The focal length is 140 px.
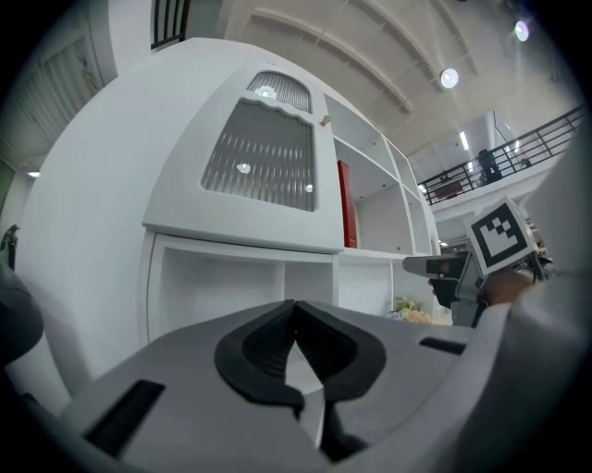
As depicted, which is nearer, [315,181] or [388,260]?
[315,181]

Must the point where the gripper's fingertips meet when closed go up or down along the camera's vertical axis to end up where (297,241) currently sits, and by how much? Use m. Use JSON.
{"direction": "up", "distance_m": 0.043}

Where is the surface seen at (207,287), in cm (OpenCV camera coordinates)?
(-24.3, 14.9, 33.5)

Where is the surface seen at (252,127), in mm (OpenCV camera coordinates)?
(-83, -206, 221)

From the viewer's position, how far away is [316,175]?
0.248m

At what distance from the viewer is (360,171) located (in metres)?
0.460

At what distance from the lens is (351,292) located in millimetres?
558

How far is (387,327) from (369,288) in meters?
0.679

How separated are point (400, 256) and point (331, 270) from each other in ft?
0.971

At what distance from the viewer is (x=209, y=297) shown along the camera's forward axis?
0.331 meters

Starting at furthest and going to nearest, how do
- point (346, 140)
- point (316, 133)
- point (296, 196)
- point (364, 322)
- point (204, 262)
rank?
point (346, 140) → point (204, 262) → point (316, 133) → point (296, 196) → point (364, 322)

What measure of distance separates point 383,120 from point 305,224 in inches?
251.54

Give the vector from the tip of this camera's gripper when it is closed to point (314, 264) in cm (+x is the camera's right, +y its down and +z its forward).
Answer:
(3.2, 1.2, 18.3)

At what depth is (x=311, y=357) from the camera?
0.278ft

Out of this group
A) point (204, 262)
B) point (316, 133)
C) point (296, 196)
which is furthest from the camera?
point (204, 262)

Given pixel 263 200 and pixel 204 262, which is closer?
pixel 263 200

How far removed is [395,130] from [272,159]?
22.214ft

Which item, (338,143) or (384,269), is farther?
(384,269)

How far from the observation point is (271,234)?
7.22 inches

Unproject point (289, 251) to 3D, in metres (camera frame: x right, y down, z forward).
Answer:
(-0.008, 0.026, 0.207)

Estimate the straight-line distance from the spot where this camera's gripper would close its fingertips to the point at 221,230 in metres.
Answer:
0.121

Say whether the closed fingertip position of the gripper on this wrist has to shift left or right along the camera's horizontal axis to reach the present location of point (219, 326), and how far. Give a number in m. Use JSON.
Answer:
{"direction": "left", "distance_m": 0.050}

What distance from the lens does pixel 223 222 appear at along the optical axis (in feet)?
0.520

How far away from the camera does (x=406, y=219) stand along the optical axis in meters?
0.455

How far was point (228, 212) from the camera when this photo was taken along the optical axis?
0.163 metres

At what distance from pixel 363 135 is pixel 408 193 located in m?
0.374

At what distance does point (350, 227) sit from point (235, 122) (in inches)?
12.79
